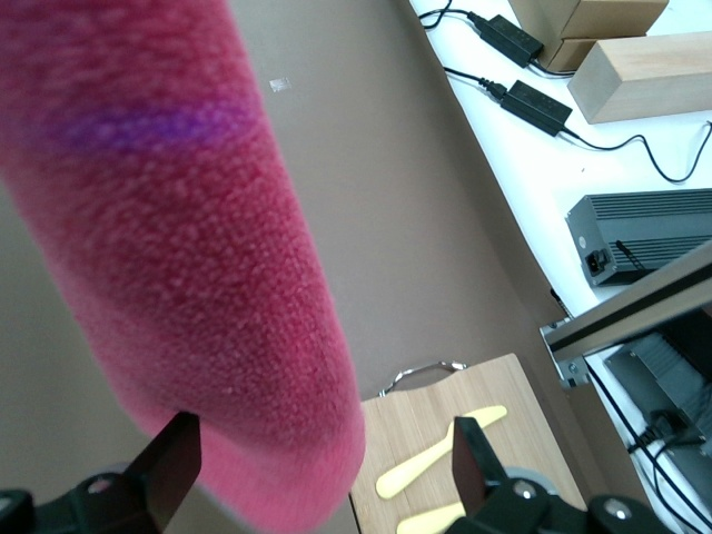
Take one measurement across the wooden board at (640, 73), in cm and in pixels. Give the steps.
Real span ≈ 12.3 cm
Endpoints: (638, 38), (644, 116)
Span in the image = √((644 − 638)² + (116 − 38)²) = 78 px
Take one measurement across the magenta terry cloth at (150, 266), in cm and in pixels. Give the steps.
Real span ≈ 6.6 cm
Endpoints: (65, 297), (301, 213)
Span in the image = √((301 − 65)² + (297 − 213)²) = 251 px
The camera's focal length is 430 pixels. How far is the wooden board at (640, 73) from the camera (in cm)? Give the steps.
Depth = focal length × real span / span in the image = 430 × 12.3 / 78 = 67.8 cm
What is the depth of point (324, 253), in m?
0.567
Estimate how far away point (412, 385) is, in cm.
50.3
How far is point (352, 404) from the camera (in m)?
0.154
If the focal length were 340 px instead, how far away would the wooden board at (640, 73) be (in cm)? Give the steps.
Depth = focal length × real span / span in the image = 340 × 12.3 / 78 = 53.6 cm
